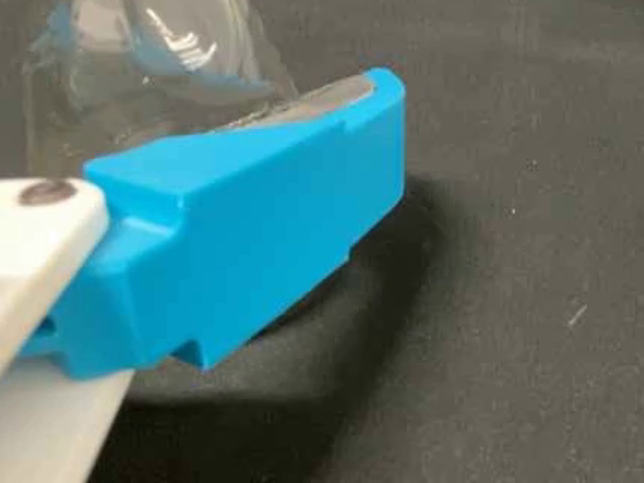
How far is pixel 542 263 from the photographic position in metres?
0.189

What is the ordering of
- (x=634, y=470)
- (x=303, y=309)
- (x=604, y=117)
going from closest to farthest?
(x=634, y=470)
(x=303, y=309)
(x=604, y=117)

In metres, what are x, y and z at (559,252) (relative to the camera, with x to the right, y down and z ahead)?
(0.071, 0.003, 0.191)

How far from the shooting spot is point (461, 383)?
16.8 cm

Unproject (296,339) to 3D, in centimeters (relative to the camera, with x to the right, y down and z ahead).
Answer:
(-0.7, 2.7, 17.9)

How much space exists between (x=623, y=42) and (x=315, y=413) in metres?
0.189

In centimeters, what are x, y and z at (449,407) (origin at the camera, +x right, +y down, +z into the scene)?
(3.2, 4.2, 16.5)

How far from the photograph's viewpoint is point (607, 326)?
0.176 metres

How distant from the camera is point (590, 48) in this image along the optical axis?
0.809 ft

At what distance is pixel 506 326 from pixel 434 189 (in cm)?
5.2

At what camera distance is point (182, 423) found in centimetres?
16.6

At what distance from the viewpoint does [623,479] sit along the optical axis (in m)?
0.152

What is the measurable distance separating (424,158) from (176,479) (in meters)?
0.122

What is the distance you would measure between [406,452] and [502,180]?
9.5 cm

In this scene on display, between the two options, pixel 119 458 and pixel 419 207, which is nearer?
pixel 119 458

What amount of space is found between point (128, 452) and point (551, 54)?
200 mm

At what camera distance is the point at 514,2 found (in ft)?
0.873

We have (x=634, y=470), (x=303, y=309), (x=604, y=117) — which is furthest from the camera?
(x=604, y=117)

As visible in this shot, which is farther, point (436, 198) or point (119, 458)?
point (436, 198)

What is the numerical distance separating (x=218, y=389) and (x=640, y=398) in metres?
0.108

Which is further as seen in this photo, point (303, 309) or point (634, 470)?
point (303, 309)

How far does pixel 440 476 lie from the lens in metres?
0.155

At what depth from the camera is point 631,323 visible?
176 millimetres
